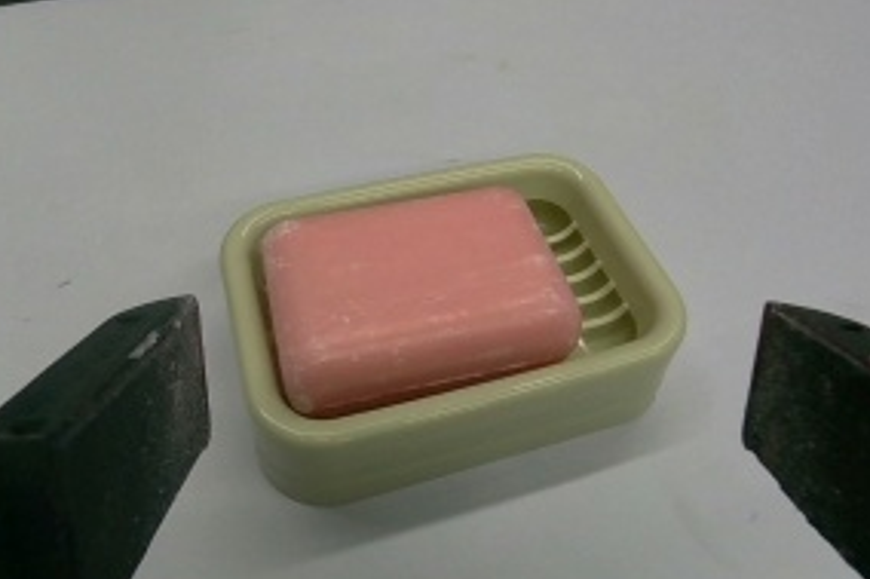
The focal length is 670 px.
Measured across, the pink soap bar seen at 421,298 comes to 5.2 centimeters.
